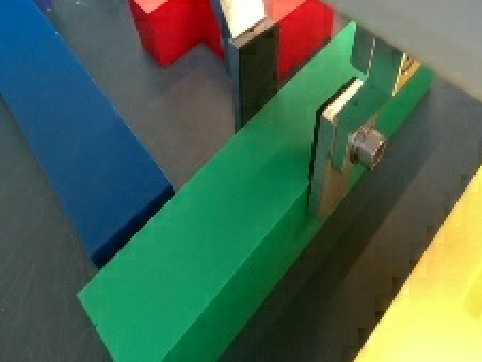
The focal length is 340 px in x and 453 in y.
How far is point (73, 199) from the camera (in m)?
0.133
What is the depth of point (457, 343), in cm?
8.5
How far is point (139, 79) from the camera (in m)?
0.221
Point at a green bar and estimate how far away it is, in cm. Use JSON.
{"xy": [175, 299], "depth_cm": 11.0}
